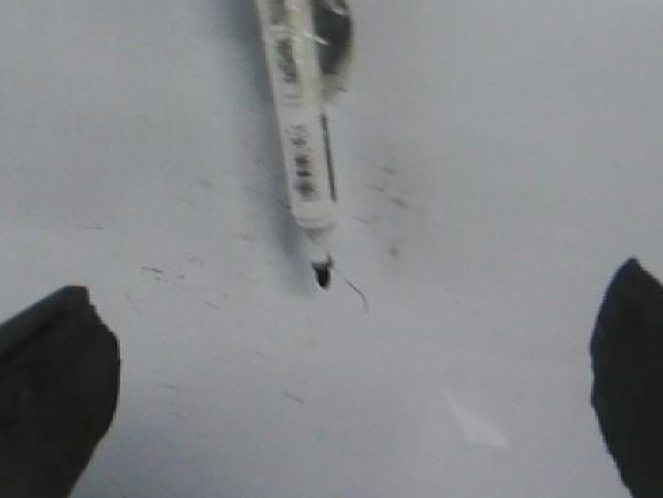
(1) What's the additional depth of the spot at <432, 361> compared with the spot at <543, 65> in centimetres? Tell me briefly.
Solution: 4.2 cm farther.
(2) i need the depth for the spot at <261, 175>
Measure in centimetres. Tell me briefly.
Solution: It's about 24.5 cm away.
(3) How far does the spot at <354, 43> sit from the spot at <236, 133> in centimetres? Tell me briefly.
Solution: Somewhere around 5.2 cm.
(4) Looking at this photo, what's the depth of the spot at <629, 292> in centimetres? Tell me briefly.
Solution: The spot at <629, 292> sits about 9.4 cm away.
(5) The spot at <243, 454> and the spot at <236, 133>: which one is nearer to the camera? Tell me briefly.
Solution: Pretty sure it's the spot at <236, 133>.
(6) What's the camera's distance to the spot at <354, 43> in centimetres? Tell me briefly.
Solution: Depth: 22.4 cm.
(7) how far is the spot at <543, 65> from the spot at <629, 292> in real life
Measure in centimetres. Tell me briefly.
Solution: Somewhere around 14.6 cm.
